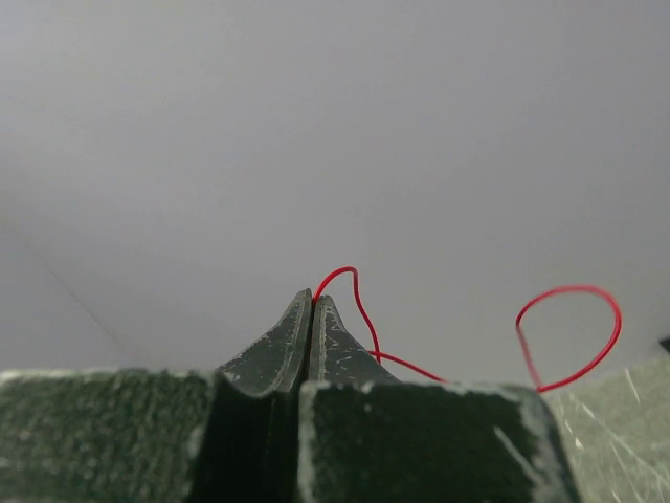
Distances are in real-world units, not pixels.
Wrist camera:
The distance from the spot at (578, 424) to the spot at (424, 219) is 0.386 m.
The camera depth at the spot at (264, 238) is 0.552 m.
As far as I can tell, the spot at (334, 116) is 0.487 m from the camera.
Between the spot at (355, 102) and the spot at (578, 424), the one lying at greater depth is the spot at (578, 424).
